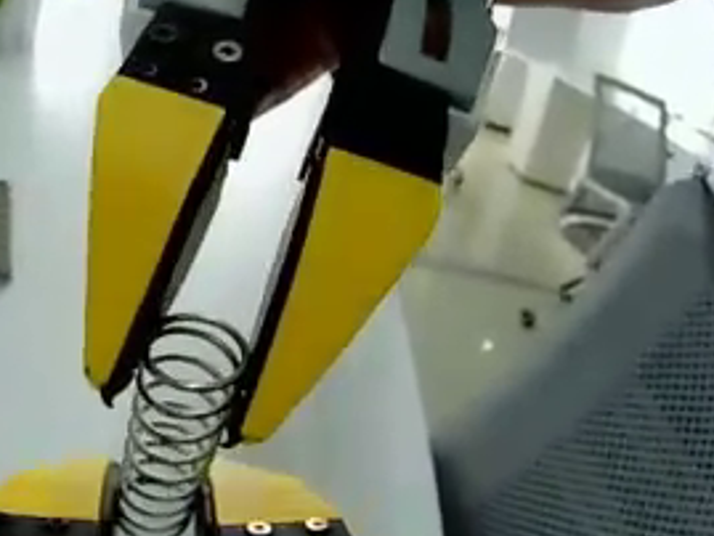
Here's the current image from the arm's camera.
viewer distance to the spring at pixel 179,417	8 centimeters.
point 99,120 camera depth	8 centimeters.
point 479,412-point 463,218 closer to camera	Point 479,412.
point 529,202 observed depth	358 centimeters.
deeper object, point 290,309 vs point 611,112	Point 611,112.
point 465,335 depth estimate	203 centimeters.
